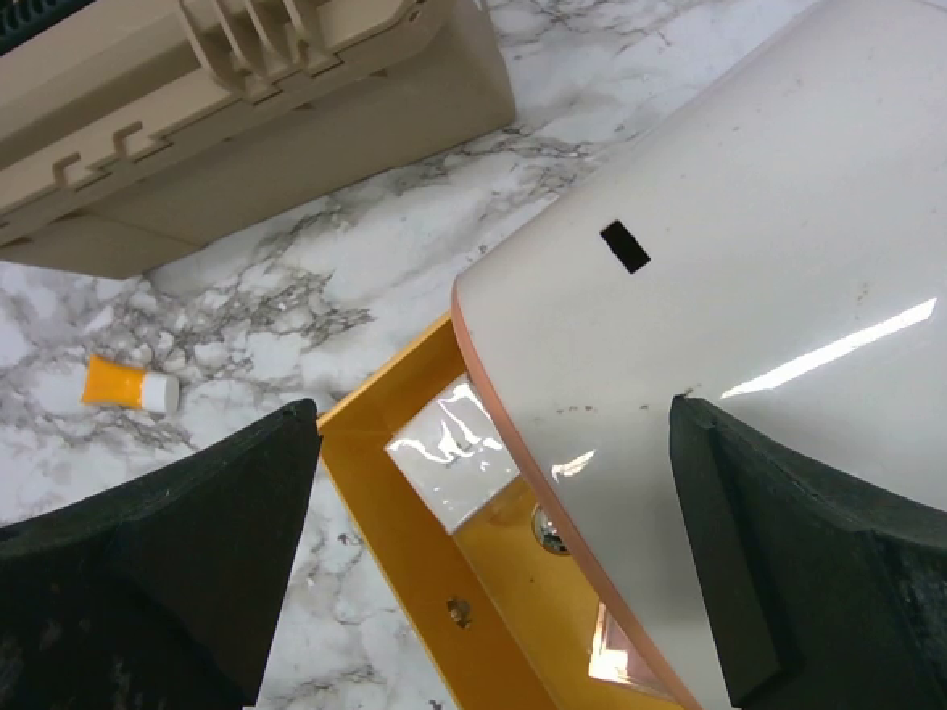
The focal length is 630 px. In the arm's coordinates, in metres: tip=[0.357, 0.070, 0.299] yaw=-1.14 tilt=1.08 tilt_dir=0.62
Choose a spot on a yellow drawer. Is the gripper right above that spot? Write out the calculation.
Yellow drawer: pixel (524, 602)
Where the gripper would land: (540, 421)
Error right in the image ≈ -0.062 m
Error up in the image ≈ -0.086 m
Image right, in the arm's axes = (cos(yaw), sin(yaw)) = (cos(-1.14), sin(-1.14)) = (0.418, -0.909)
Image up, in the arm's axes = (-sin(yaw), cos(yaw)) = (0.909, 0.418)
Move = error right × image right + error up × image up = -0.062 × (0.418, -0.909) + (-0.086) × (0.909, 0.418) = (-0.104, 0.020) m
Goal = tip + move = (0.357, 0.070) + (-0.104, 0.020) = (0.253, 0.090) m
Length of the move = √((-0.104)² + 0.020²) = 0.106 m
Lined up (within 0.02 m)? 0.106 ≥ 0.02, so no
